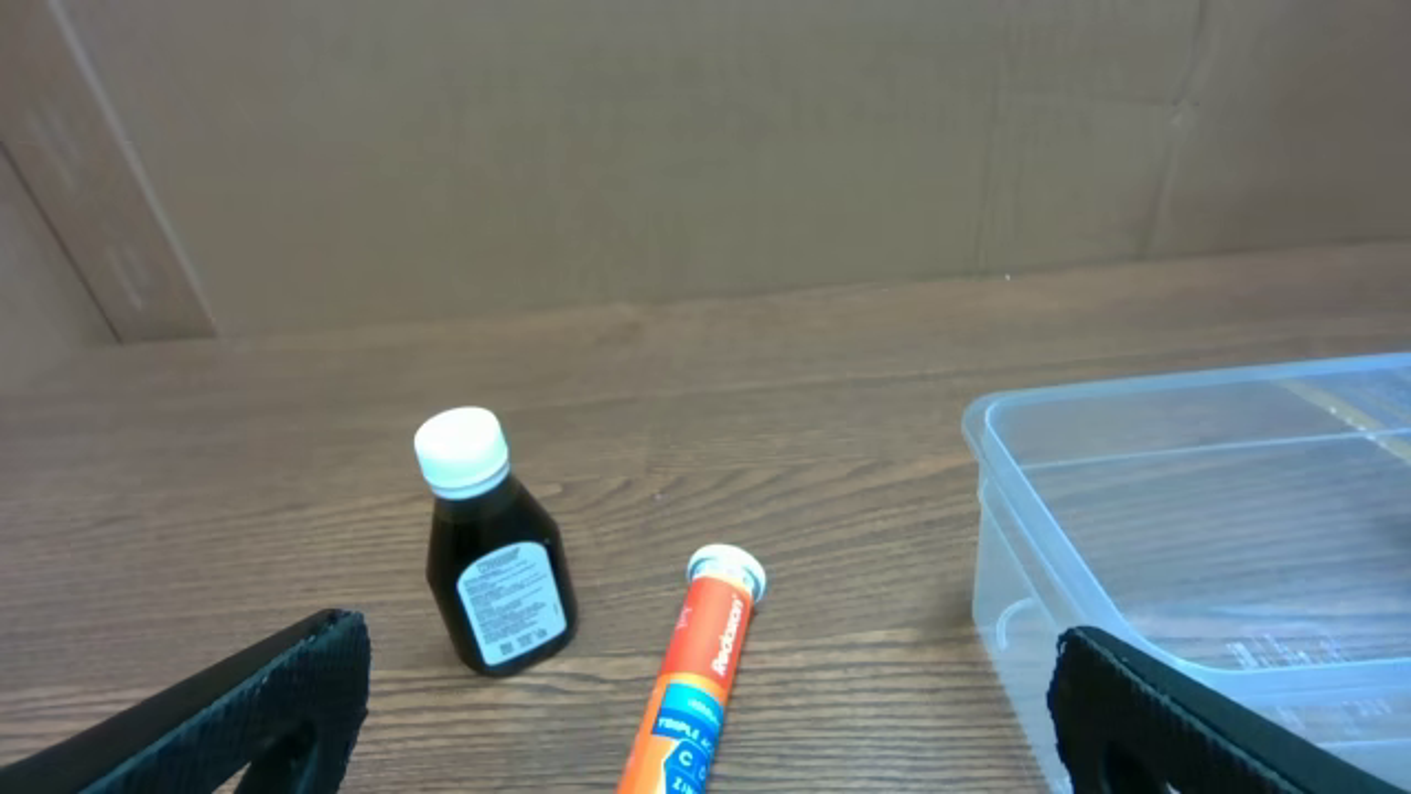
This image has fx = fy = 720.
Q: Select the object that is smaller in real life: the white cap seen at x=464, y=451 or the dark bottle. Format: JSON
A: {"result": "white cap"}
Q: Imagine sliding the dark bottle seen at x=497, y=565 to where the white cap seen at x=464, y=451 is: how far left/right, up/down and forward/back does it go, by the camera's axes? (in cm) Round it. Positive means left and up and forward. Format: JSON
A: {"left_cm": 1, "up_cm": 4, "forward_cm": -2}
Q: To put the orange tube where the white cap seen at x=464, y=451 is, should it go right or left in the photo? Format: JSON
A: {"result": "left"}
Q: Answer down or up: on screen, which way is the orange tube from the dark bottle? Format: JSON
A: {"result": "down"}
